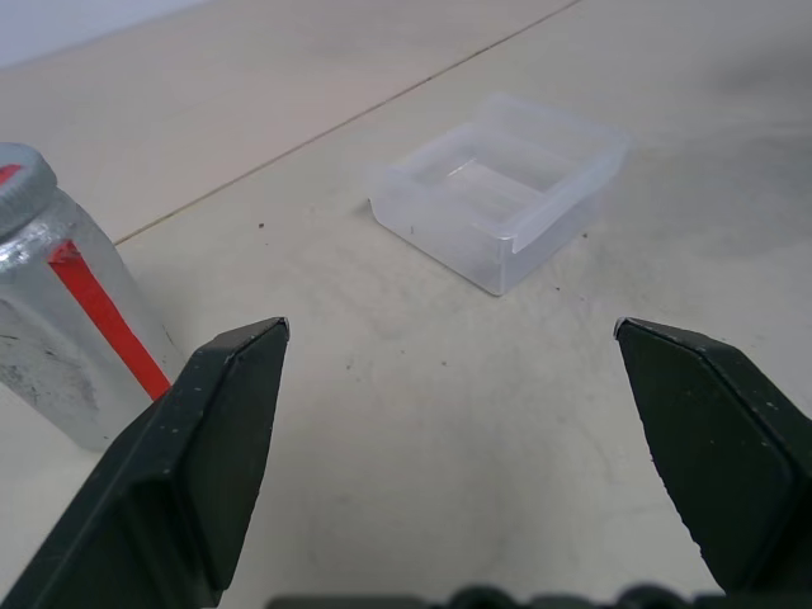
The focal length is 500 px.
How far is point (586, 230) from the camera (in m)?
0.27
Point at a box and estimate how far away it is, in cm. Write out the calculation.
Location: (501, 190)
Opposite edges: (436, 138), (582, 230)
Apparent span = √((582 − 436)² + (230 − 138)²) = 173 px
Physical span ≈ 10.2 cm
Distance = focal length × physical span ÷ apparent span = 500 × 10.2 ÷ 173 = 29.5 cm
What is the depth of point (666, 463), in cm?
8.6
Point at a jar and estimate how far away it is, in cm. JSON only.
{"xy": [64, 317], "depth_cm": 15.8}
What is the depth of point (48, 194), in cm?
14.8
